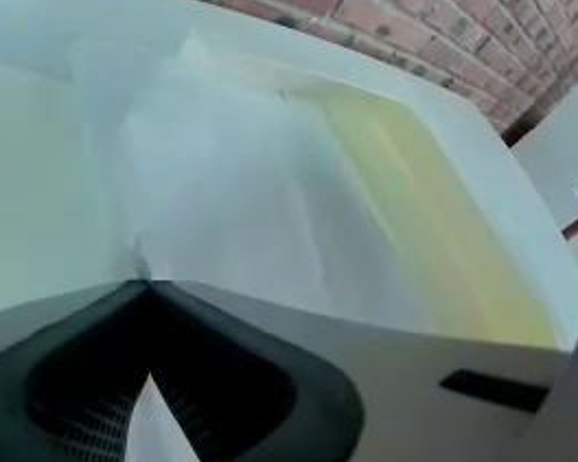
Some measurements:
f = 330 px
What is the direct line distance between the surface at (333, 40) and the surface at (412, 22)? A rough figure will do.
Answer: I'd say 15cm.
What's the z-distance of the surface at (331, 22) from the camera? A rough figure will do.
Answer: Roughly 43cm from the viewpoint.
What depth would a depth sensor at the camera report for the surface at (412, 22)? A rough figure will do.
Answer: That's 50cm.
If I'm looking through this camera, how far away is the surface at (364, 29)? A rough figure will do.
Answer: The depth is 47cm.
